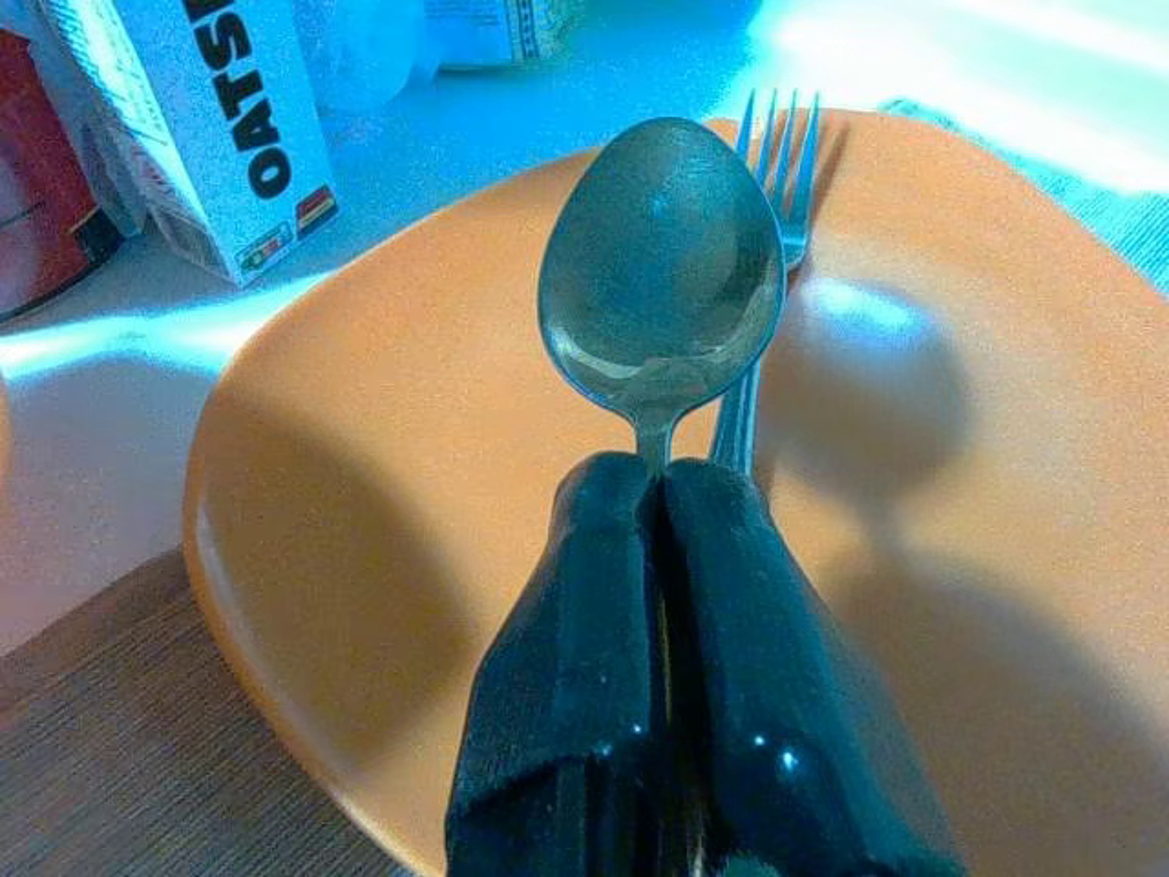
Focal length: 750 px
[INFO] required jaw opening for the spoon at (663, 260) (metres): 0.04
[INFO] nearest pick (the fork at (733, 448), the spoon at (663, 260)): spoon
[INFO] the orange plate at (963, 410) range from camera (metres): 0.17
